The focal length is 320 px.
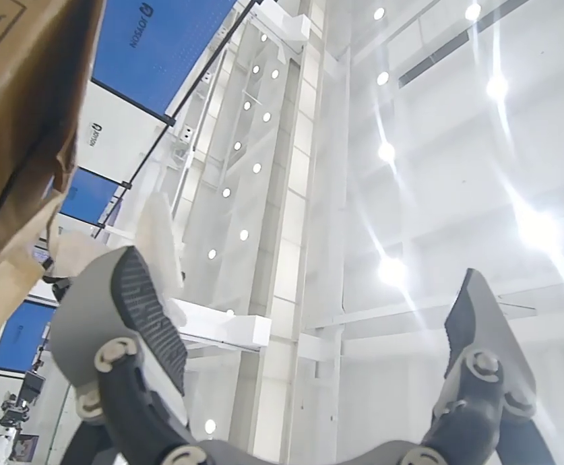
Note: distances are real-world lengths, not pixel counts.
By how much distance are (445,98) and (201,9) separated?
14.113ft

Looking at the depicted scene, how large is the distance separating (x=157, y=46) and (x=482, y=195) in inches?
162.70

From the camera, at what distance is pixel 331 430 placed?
4.615m

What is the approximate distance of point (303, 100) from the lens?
6982 millimetres

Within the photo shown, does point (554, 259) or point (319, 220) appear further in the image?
point (319, 220)

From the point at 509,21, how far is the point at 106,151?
5729mm

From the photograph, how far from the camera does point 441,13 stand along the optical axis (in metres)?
5.420

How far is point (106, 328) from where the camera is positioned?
3.42 inches

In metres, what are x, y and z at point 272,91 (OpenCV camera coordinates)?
(-0.204, -3.248, 7.692)

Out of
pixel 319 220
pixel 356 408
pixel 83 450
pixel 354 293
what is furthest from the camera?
pixel 319 220

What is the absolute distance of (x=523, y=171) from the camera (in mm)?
3931

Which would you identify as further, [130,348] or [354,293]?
[354,293]

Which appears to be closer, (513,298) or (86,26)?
(86,26)

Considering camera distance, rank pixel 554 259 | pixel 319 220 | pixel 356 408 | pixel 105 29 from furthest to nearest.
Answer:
pixel 319 220, pixel 356 408, pixel 554 259, pixel 105 29

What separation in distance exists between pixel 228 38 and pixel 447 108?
4.011 metres

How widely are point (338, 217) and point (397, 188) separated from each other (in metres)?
1.146

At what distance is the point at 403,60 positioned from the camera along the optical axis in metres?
5.860

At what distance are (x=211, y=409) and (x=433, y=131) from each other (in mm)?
6153

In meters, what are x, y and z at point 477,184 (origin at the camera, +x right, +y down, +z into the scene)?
(2.716, -0.668, 4.311)

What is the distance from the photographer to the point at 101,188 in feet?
12.682

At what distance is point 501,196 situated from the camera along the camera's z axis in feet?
13.230

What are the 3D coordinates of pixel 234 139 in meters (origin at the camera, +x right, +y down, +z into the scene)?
(-1.095, -2.203, 7.877)

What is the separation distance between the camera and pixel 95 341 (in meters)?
0.085
